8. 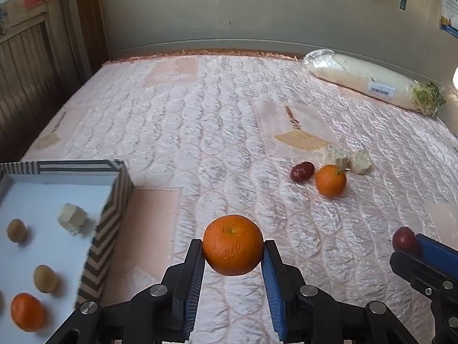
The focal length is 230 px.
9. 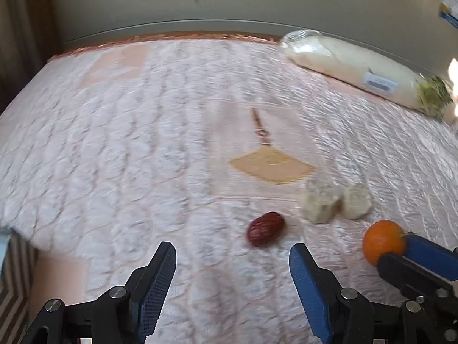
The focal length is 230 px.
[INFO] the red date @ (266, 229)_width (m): 0.020
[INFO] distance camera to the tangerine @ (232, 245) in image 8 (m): 0.105
